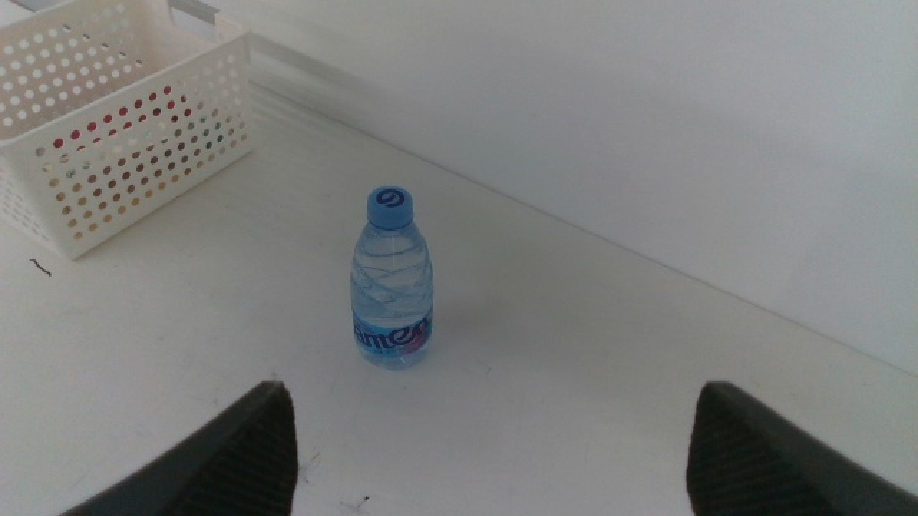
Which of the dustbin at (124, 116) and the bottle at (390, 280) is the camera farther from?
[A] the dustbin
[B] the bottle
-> A
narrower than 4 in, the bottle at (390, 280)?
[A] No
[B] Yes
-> B
